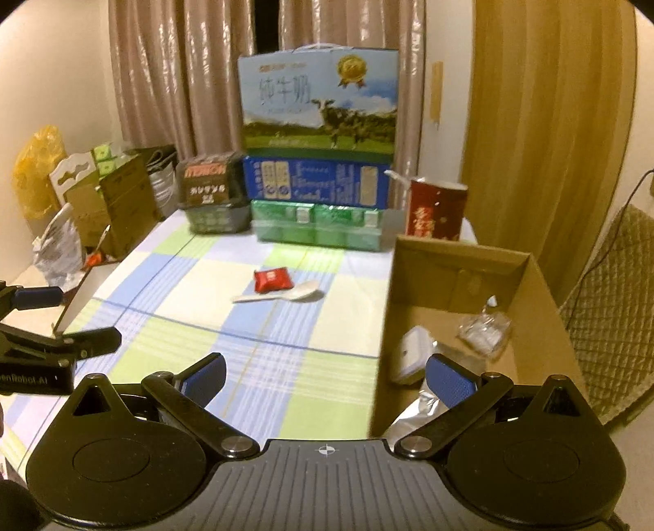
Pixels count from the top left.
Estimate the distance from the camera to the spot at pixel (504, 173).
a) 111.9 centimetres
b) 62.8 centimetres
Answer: b) 62.8 centimetres
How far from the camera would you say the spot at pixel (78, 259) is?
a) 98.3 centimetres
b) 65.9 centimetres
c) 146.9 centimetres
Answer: a) 98.3 centimetres
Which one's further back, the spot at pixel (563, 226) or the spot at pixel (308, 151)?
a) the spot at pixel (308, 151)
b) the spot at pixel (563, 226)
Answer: b) the spot at pixel (563, 226)
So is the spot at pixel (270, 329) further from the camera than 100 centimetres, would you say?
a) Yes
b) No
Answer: b) No
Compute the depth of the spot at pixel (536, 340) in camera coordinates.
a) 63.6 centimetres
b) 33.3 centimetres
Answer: b) 33.3 centimetres
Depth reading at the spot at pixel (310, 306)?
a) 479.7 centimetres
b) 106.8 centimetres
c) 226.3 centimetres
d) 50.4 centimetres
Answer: d) 50.4 centimetres
